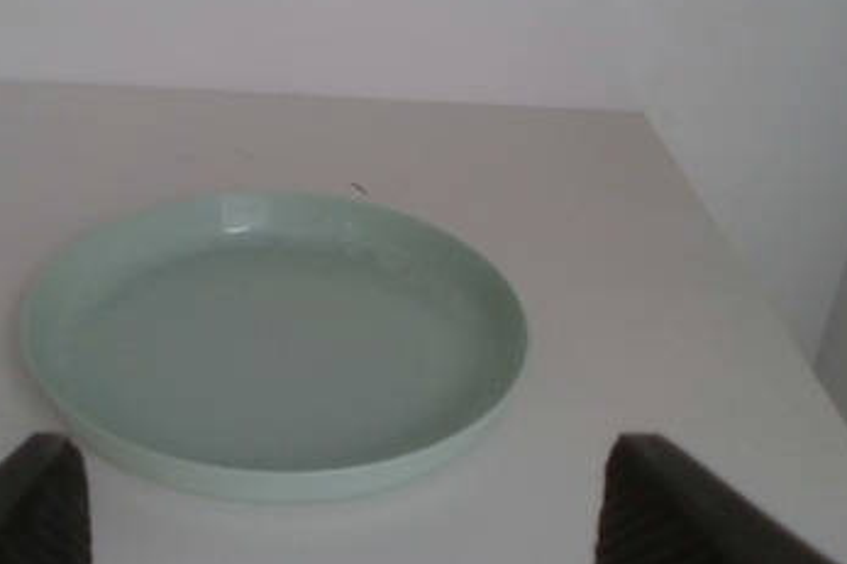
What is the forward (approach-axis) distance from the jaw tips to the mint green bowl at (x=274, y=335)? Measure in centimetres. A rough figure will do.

28 cm.

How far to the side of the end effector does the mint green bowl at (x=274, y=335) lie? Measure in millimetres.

Maybe 15 mm to the left.

